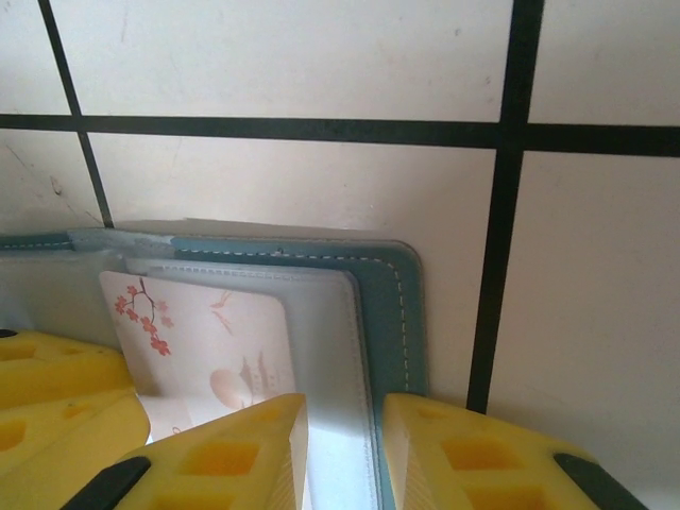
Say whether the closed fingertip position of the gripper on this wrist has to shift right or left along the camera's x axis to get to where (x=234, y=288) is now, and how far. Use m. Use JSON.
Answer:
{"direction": "left", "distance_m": 0.025}

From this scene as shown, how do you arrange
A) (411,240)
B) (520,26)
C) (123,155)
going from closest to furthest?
(520,26) < (411,240) < (123,155)

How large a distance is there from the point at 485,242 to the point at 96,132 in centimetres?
9.4

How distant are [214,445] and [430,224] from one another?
0.173 ft

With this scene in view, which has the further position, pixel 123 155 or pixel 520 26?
pixel 123 155

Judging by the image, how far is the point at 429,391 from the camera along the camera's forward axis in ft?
0.29

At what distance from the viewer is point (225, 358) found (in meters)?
0.10

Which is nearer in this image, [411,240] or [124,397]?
[411,240]

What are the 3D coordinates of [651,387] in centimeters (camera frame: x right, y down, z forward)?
(5.1, 2.1, 6.8)

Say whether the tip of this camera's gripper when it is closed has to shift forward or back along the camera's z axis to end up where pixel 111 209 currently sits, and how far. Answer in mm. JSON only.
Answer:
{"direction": "forward", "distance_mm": 18}

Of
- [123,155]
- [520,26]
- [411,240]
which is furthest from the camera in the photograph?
[123,155]

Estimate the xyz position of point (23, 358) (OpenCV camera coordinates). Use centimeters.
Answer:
(-9.0, 2.8, 11.8)

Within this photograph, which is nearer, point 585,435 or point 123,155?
point 585,435

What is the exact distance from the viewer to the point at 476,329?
7.8cm

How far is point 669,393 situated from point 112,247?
0.398ft

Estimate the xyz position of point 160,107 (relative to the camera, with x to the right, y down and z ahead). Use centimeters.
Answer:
(-3.8, -3.2, 8.9)

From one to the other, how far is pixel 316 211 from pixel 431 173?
0.02 metres

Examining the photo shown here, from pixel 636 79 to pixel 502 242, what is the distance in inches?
1.11

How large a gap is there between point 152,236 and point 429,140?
0.07 meters

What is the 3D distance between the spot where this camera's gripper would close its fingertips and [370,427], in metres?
0.006

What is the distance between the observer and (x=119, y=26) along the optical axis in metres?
0.09

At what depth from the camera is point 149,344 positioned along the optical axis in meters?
0.11

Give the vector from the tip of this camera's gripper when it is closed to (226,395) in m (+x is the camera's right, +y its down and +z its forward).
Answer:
(-0.031, 0.000, 0.013)

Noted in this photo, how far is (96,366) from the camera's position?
0.12m

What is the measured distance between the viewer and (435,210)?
0.07m

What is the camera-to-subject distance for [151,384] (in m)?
0.12

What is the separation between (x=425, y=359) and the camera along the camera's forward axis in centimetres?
8.4
